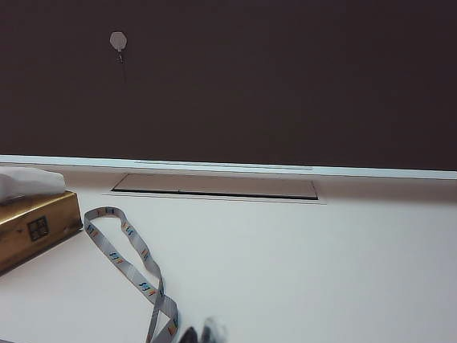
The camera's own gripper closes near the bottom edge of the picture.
[request] Where's the gold box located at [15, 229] relative to the claw, left or right?
[reply] Left.
[request] How far into the scene is the gold box, counting from the camera (m)?
[reply] 0.442 metres.
